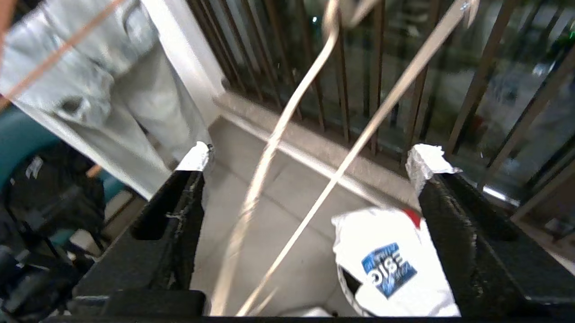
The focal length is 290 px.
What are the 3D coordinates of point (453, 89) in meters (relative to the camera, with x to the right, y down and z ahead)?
(0.418, -0.185, 0.745)

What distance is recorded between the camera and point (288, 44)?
1.042 meters

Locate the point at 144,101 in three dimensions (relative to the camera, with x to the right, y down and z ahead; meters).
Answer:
(-0.465, -0.192, 0.935)

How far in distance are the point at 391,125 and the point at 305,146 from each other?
45.6 cm

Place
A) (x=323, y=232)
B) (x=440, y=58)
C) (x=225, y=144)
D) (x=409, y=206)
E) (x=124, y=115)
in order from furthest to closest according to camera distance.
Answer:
(x=225, y=144) > (x=323, y=232) > (x=409, y=206) > (x=124, y=115) > (x=440, y=58)

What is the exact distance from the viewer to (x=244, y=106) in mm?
1607

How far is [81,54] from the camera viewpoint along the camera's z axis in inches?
27.11

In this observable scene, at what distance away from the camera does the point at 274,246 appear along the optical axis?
1.458 metres

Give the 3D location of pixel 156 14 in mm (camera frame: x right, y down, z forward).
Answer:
(-569, -628, 1243)

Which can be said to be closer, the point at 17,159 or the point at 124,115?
the point at 124,115

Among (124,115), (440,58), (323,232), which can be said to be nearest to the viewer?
(440,58)

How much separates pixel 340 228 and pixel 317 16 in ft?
2.280

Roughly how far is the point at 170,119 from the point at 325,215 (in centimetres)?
84.9

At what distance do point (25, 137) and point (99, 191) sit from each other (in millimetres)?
339

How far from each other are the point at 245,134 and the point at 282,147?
346 mm

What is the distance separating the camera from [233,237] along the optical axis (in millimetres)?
1534

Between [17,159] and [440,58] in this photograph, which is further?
[17,159]

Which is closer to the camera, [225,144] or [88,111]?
[88,111]

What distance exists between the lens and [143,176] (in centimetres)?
99.7

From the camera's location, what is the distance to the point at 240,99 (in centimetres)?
163.7

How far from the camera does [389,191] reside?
1.165 metres

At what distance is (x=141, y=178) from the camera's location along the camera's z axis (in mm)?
992

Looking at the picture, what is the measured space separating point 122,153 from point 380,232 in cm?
87.2
